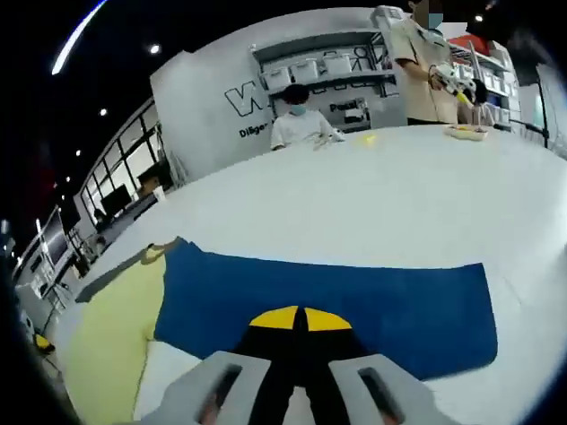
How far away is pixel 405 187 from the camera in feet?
0.81

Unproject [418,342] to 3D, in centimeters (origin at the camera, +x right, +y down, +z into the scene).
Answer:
(8.3, 8.1, 7.5)

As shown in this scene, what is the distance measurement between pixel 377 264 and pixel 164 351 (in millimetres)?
206

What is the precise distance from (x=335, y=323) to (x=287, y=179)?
12.43 inches

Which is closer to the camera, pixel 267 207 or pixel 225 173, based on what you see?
pixel 267 207

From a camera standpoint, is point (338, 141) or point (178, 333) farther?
point (338, 141)

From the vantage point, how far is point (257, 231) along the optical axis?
0.767 ft

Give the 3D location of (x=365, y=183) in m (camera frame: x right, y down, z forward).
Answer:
(0.134, -0.049, 0.289)

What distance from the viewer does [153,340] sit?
0.12 m

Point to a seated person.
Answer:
(298,123)

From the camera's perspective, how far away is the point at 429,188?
0.23 m

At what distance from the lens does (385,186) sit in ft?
0.88

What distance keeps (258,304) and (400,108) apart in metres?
2.50

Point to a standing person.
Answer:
(428, 69)

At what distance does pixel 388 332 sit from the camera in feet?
0.29

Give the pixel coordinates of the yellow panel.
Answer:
[109,329]

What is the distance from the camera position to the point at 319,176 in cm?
35.5

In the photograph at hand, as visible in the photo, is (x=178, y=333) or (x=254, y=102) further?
(x=254, y=102)

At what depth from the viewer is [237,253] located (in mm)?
205

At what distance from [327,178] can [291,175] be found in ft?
0.29
